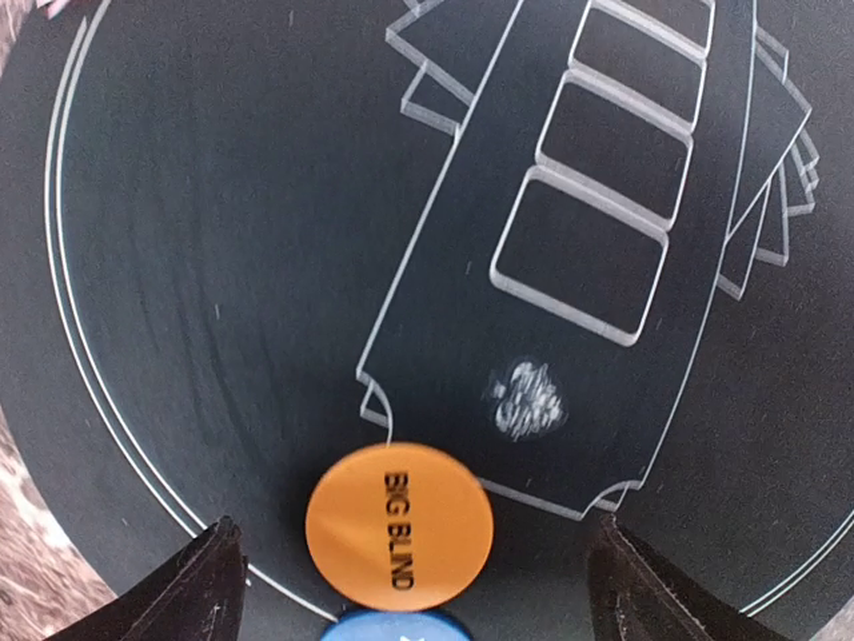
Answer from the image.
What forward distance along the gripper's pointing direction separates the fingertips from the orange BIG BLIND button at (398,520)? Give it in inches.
0.6 in or so.
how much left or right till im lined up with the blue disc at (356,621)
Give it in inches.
Just about 0.7 in to the left.
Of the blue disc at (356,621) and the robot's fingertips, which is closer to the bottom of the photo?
The blue disc at (356,621) is closer to the bottom edge than the robot's fingertips.
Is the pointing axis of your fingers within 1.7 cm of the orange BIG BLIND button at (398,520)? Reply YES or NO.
YES
